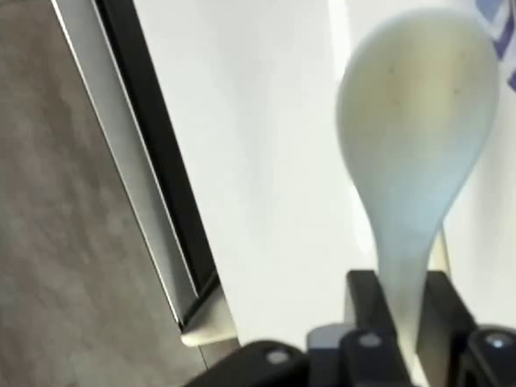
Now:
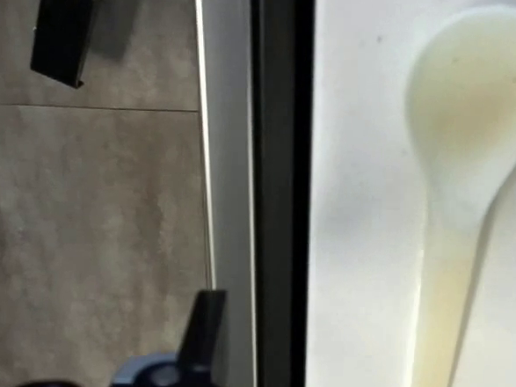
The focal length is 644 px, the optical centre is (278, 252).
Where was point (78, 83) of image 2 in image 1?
out of view
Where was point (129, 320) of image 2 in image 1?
[72, 222]
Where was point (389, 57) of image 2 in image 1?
out of view
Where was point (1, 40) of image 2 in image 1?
out of view
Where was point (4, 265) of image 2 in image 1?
out of view
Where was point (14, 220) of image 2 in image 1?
out of view
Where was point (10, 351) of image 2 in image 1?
out of view
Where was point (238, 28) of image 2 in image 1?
out of view
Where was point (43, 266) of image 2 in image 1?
out of view
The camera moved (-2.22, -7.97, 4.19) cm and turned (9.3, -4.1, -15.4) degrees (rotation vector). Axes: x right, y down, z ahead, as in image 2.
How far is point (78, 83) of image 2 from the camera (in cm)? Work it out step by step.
Same point in image 1: out of view, so can't triangulate
Depth: about 94.5 cm
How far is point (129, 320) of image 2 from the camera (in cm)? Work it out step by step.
Same point in image 1: (72, 222)
Lens distortion: small
With the camera's turn undone = (72, 222) rotated by (-9.3, 4.1, 15.4) degrees = (123, 279)
Parallax in y = 279 - 320 = -41 px
Pixels from centre = 279 - 252 = 27 px
Depth = (focal length * move down - pixels from centre * move ahead) / parallax = (644 * (-7.97) - 27 * 4.19) / (-41) = (-5132.68 - 113.13) / (-41) = -5245.81 / (-41) = 127.9 cm
